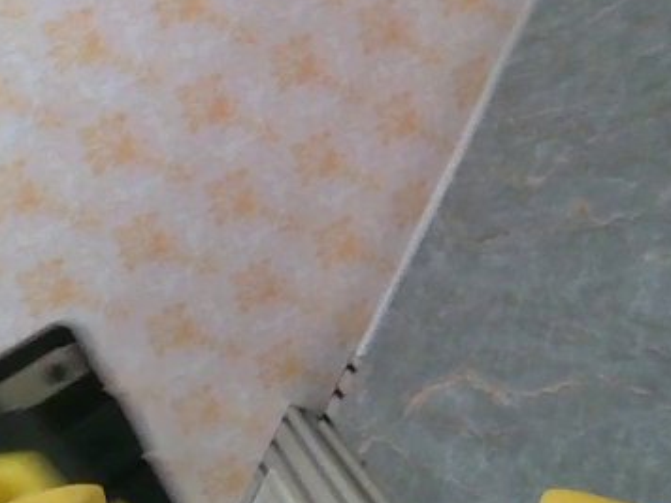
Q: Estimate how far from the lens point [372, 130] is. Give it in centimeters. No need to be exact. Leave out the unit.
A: 75
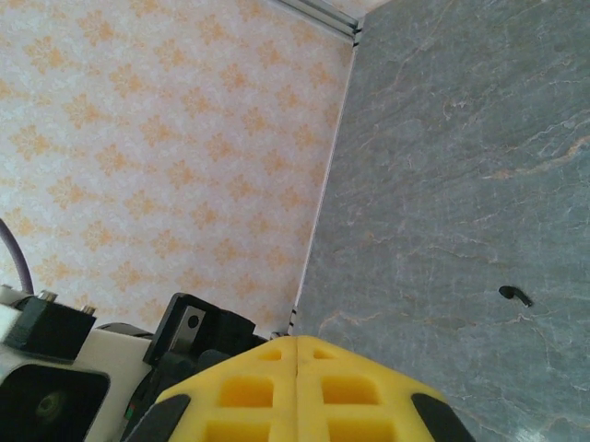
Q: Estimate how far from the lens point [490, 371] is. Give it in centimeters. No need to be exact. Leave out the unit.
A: 40
